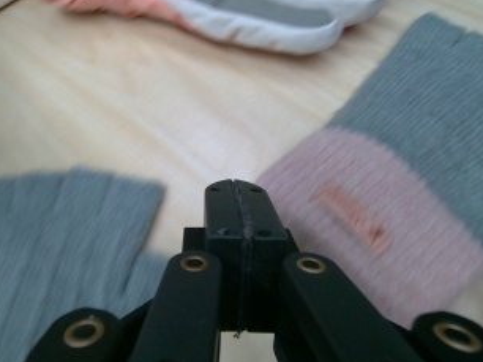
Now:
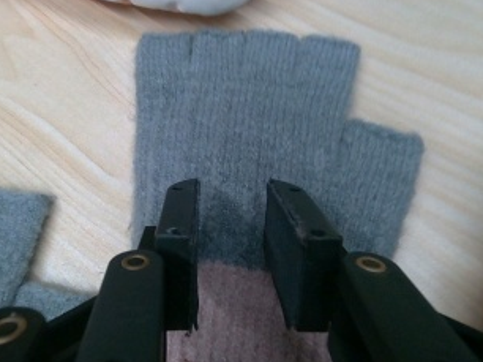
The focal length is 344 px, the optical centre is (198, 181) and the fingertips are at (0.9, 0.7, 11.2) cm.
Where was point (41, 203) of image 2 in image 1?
[157, 188]
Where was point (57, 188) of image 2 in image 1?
[169, 179]
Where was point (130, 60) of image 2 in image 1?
[229, 86]
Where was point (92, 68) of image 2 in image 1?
[197, 90]
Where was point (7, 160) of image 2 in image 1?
[127, 154]
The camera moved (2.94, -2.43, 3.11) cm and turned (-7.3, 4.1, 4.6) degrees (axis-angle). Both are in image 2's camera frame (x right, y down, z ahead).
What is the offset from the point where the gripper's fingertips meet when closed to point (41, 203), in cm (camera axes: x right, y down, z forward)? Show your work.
Same point in image 1: (157, 188)
Lens distortion: small
Without the rotation = (157, 188) rotated by (7.3, -4.1, -4.6) degrees = (130, 148)
Shift in x = 130 − 41 = 89 px
Pixels from centre = 130 − 198 = -68 px
Depth = (focal length × move right − pixels from centre × move ahead) / shift = (344 × 2.94 − (-68) × 3.11) / 89 = (1011.36 − (-211.48)) / 89 = 1222.84 / 89 = 13.7 cm
Right of the camera = (x − centre x) × depth / focal length = (41 − 198) × 13.7 / 344 = -6.3 cm
Down from the camera = (y − centre y) × depth / focal length = (203 − 181) × 13.7 / 344 = 0.9 cm
From the fingertips = (right, down, depth) − fingertips = (-6.3, 0.9, 13.7) − (0.9, 0.7, 11.2) = (-7.2, 0.2, 2.5) cm
Is that point where the fingertips would close? no
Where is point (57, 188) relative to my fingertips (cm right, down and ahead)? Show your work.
Same point in image 1: (169, 179)
Lens distortion: small
Without the rotation = (169, 179) rotated by (7.3, -4.1, -4.6) degrees = (142, 138)
Shift in x = 142 − 57 = 85 px
Pixels from centre = 142 − 198 = -56 px
Depth = (focal length × move right − pixels from centre × move ahead) / shift = (344 × 2.94 − (-56) × 3.11) / 85 = (1011.36 − (-174.16)) / 85 = 1185.52 / 85 = 13.9 cm
Right of the camera = (x − centre x) × depth / focal length = (57 − 198) × 13.9 / 344 = -5.7 cm
Down from the camera = (y − centre y) × depth / focal length = (188 − 181) × 13.9 / 344 = 0.3 cm
From the fingertips = (right, down, depth) − fingertips = (-5.7, 0.3, 13.9) − (0.9, 0.7, 11.2) = (-6.6, -0.4, 2.7) cm
Is that point where the fingertips would close? no
